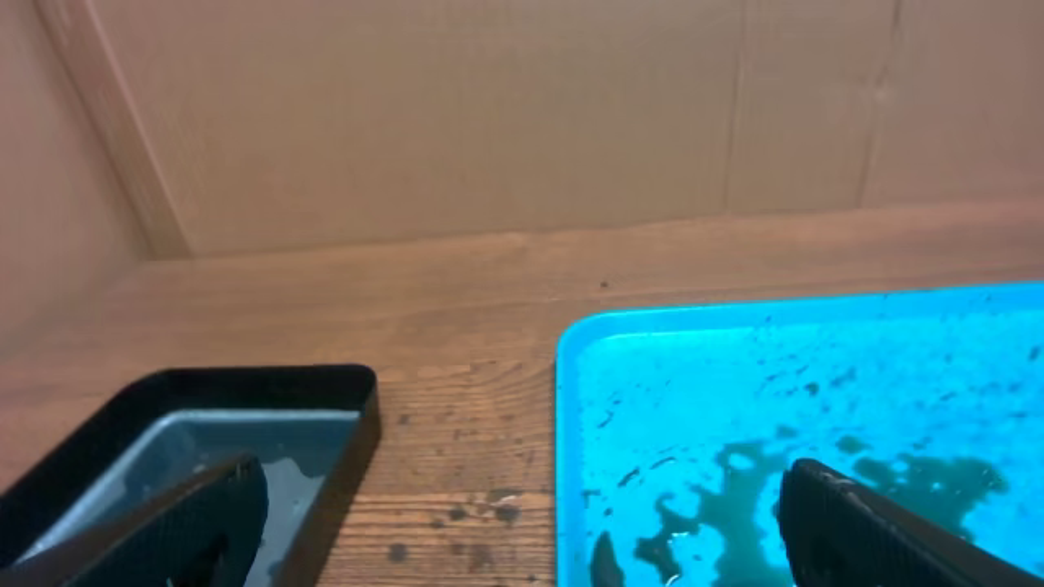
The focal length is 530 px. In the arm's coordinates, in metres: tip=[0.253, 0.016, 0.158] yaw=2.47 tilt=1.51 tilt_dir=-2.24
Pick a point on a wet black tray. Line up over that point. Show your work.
Wet black tray: at (291, 414)
Going straight down, the gripper lands: below the picture
Error right in the picture ≈ -0.179 m
Error up in the picture ≈ 0.214 m
Picture right, in the arm's axes = (cos(yaw), sin(yaw)) = (cos(2.47), sin(2.47)) = (-0.783, 0.622)
Picture up, in the arm's axes = (-sin(yaw), cos(yaw)) = (-0.622, -0.783)
Move = error right × picture right + error up × picture up = -0.179 × (-0.783, 0.622) + 0.214 × (-0.622, -0.783) = (0.007, -0.279) m
Target = tip + move = (0.253, 0.016) + (0.007, -0.279) = (0.260, -0.263) m
Length of the move = √(0.007² + (-0.279)²) = 0.279 m
Lined up to begin with (within 0.02 m)? 0.279 ≥ 0.02, so no
